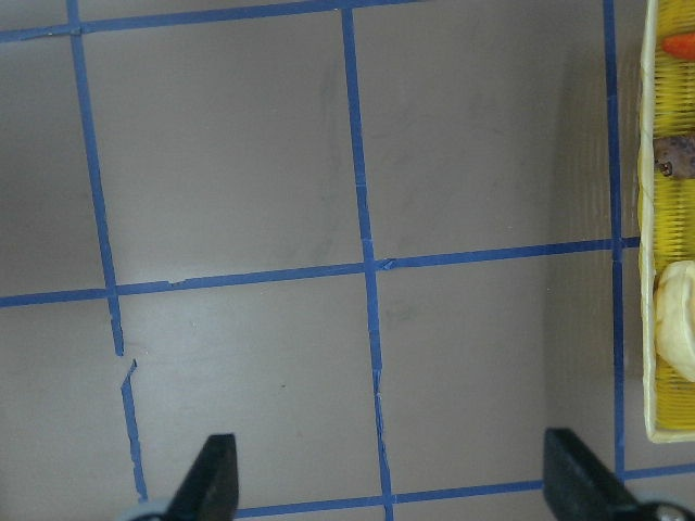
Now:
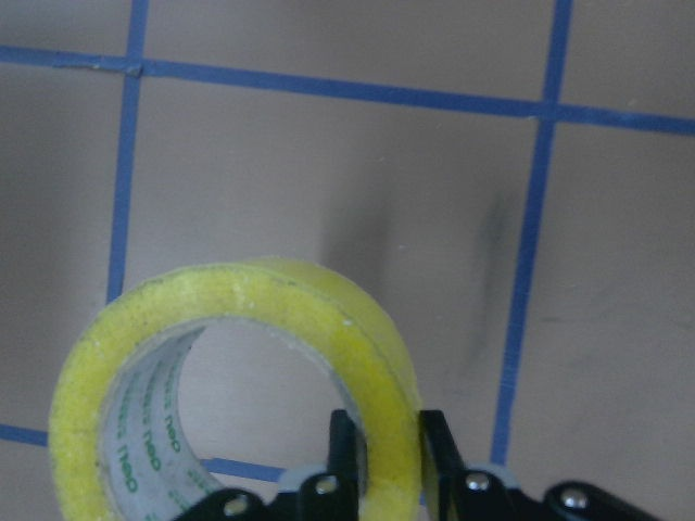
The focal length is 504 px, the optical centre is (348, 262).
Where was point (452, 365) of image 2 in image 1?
[325, 179]
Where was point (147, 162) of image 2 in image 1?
[98, 90]
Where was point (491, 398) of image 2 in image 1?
[354, 195]
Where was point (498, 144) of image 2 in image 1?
[319, 30]
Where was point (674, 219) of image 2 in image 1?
[436, 55]
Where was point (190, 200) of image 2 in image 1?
[133, 109]
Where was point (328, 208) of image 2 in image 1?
[223, 95]
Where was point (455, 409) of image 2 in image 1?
[334, 207]
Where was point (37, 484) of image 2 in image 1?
[74, 328]
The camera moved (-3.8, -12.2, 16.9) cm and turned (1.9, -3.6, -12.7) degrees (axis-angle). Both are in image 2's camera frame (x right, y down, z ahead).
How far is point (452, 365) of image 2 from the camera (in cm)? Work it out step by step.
In image 1: (325, 179)
Lens distortion: small
Without the rotation = (325, 179) rotated by (-1.9, 3.6, 12.7) degrees = (373, 196)
Disparity in y = 196 - 365 = -169 px
Pixels from centre = 196 - 262 = -66 px
Depth = (focal length * move down - pixels from centre * move ahead) / disparity = (504 * (-12.2) - (-66) * 16.9) / (-169) = (-6148.8 - (-1115.4)) / (-169) = -5033.4 / (-169) = 29.8 cm
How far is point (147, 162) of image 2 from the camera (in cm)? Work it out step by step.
In image 1: (98, 90)
Lens distortion: small
Without the rotation = (98, 90) rotated by (-1.9, 3.6, 12.7) degrees = (179, 67)
Disparity in y = 67 - 162 = -95 px
Pixels from centre = 67 - 262 = -195 px
Depth = (focal length * move down - pixels from centre * move ahead) / disparity = (504 * (-12.2) - (-195) * 16.9) / (-95) = (-6148.8 - (-3295.5)) / (-95) = -2853.3 / (-95) = 30.0 cm
